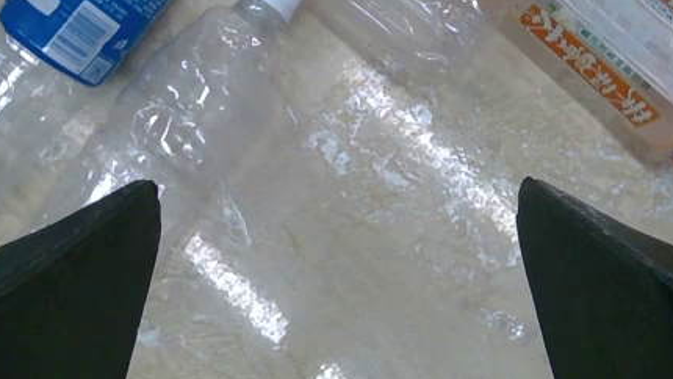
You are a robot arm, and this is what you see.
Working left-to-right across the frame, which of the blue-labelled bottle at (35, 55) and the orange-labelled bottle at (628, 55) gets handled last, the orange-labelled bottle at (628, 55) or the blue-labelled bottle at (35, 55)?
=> the orange-labelled bottle
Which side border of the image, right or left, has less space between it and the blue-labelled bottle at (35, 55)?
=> left
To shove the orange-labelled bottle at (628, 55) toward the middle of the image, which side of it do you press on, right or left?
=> right
